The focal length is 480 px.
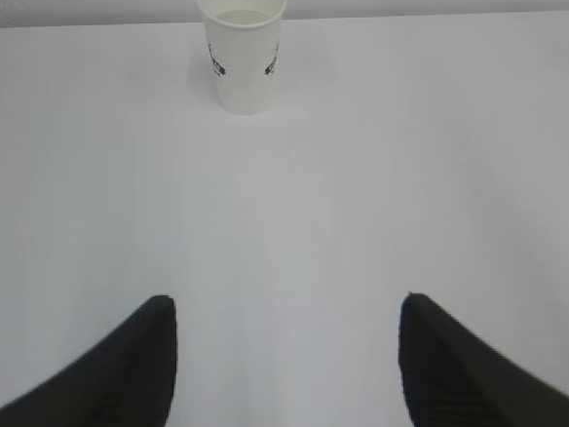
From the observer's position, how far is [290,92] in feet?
1.795

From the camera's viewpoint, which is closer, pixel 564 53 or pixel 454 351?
pixel 454 351

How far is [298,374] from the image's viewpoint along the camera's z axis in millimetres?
354

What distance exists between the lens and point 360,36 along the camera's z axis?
618 millimetres

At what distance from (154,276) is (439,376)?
0.332 meters

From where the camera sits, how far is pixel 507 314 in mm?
391

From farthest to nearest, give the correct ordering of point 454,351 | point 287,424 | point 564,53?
point 564,53 → point 287,424 → point 454,351

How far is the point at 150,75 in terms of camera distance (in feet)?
1.816

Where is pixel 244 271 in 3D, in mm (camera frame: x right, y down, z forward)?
(-34, 49, 404)

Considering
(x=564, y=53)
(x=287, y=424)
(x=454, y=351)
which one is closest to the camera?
(x=454, y=351)

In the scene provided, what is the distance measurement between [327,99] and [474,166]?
17.2 centimetres

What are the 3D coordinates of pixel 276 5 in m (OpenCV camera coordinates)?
(-0.008, -0.200, 0.460)

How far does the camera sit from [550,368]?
0.366m

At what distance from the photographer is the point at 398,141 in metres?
0.505

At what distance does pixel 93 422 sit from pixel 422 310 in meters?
0.070

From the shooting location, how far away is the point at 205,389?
0.345m

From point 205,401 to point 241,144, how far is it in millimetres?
255

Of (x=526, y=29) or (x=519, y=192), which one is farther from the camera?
(x=526, y=29)

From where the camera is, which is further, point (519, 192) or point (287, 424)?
point (519, 192)

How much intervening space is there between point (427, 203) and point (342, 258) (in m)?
0.107

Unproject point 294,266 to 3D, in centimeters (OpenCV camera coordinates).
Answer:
(0.9, 4.5, 40.9)

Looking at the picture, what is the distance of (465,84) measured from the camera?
56.7 cm

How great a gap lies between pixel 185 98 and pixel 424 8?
0.373m
